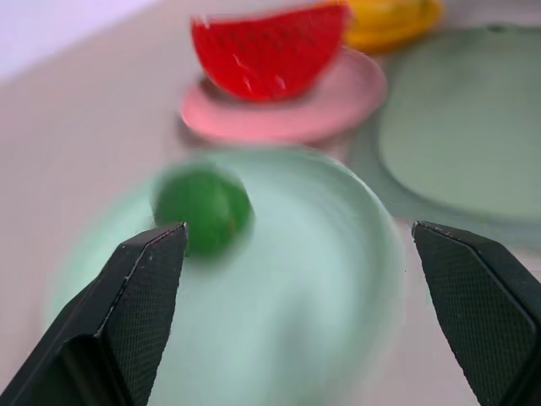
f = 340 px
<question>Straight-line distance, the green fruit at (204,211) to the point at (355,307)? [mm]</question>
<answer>95</answer>
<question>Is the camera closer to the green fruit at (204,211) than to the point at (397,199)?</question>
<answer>yep</answer>
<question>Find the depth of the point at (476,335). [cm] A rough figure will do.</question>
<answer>7</answer>
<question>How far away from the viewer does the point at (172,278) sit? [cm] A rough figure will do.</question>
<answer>9</answer>
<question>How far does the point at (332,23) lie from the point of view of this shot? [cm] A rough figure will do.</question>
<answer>29</answer>
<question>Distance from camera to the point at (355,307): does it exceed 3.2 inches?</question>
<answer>yep</answer>
